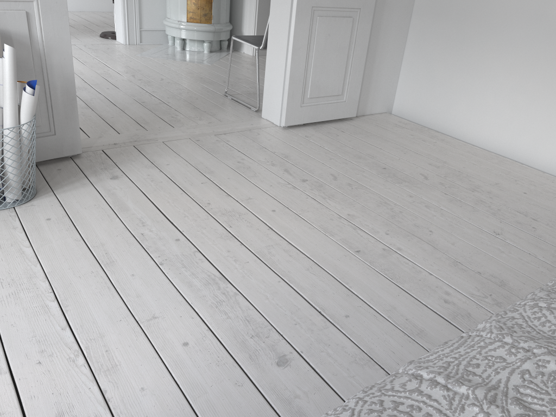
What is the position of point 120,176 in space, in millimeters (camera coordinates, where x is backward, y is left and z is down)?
(-2352, 770, -147)

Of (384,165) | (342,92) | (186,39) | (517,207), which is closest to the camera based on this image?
(517,207)

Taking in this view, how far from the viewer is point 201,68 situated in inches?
184

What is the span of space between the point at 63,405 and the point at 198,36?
471 centimetres

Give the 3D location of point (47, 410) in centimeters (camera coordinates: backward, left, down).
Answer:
(-116, 55, 49)

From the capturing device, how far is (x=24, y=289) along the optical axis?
1542mm

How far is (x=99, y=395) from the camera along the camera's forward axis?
1.21 meters

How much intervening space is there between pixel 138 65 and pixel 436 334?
392 centimetres

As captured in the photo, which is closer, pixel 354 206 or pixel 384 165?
pixel 354 206

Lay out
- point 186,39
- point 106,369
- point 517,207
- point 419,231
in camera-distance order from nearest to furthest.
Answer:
point 106,369
point 419,231
point 517,207
point 186,39

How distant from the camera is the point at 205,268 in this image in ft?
5.70

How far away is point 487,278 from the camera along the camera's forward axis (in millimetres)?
1844

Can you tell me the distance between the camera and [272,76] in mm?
3226

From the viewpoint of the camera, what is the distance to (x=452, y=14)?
3.31 meters

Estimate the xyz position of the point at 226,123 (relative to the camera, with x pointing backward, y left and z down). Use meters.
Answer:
(-3.23, 0.34, -0.56)

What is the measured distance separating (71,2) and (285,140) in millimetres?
6058

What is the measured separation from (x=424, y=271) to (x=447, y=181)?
3.28 feet

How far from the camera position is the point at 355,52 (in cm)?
331

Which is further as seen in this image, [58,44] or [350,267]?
[58,44]

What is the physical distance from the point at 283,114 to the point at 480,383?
277 cm

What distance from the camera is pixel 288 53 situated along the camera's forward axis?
3026 mm

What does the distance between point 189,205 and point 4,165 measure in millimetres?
766

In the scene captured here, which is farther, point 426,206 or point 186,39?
point 186,39
